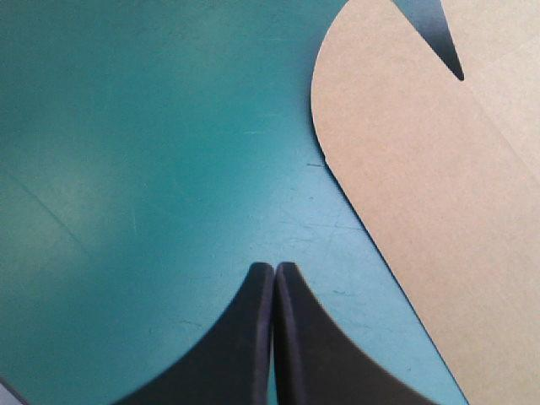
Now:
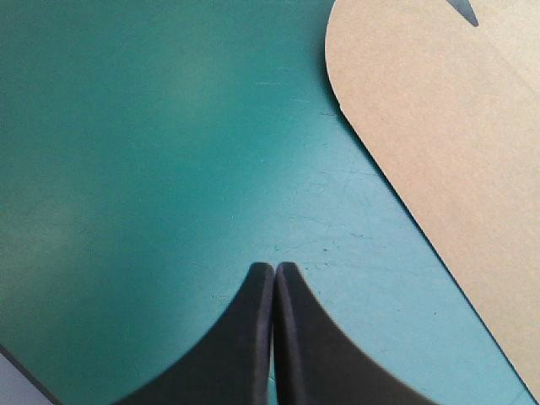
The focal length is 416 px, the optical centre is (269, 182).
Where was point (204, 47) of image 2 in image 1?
[197, 95]
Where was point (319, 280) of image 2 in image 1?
hidden
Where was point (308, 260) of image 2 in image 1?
hidden
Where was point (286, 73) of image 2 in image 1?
[276, 124]
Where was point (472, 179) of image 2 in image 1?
[450, 237]
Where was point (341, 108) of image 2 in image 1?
[326, 161]
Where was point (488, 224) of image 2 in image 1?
[464, 283]
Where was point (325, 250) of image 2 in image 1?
hidden
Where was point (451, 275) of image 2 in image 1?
[426, 334]
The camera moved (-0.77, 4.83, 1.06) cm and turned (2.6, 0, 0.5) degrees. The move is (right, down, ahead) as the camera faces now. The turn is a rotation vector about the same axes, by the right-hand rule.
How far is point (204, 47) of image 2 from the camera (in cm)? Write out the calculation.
Same point in image 1: (197, 95)
Lens distortion: small
With the camera's turn undone = (197, 95) rotated by (-2.6, 0, -0.5) degrees = (197, 115)
Disparity in y = 115 - 47 = 68 px
Pixels from centre = 115 - 182 = -67 px
Depth = (focal length * move down - pixels from centre * move ahead) / disparity = (416 * 4.83 - (-67) * 1.06) / 68 = (2009.28 - (-71.02)) / 68 = 2080.3 / 68 = 30.6 cm
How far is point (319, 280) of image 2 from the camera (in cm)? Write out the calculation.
Same point in image 1: hidden, so can't triangulate
Depth by eye ≈ 23.0 cm
